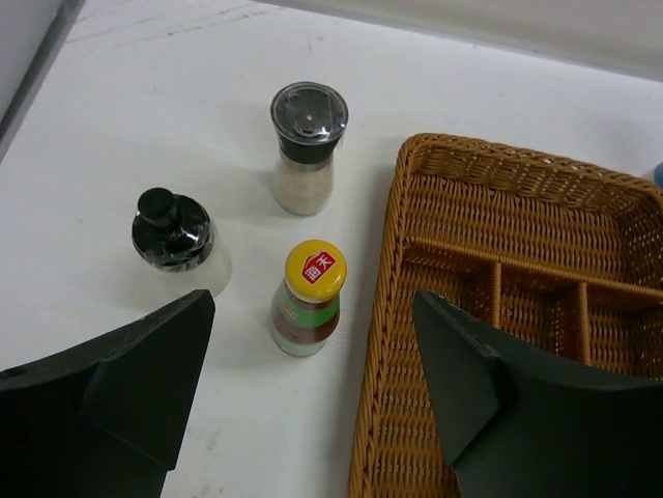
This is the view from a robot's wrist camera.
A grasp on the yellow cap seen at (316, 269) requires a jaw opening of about 3.3 centimetres.
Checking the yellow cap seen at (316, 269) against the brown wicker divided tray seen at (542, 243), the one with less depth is the yellow cap.
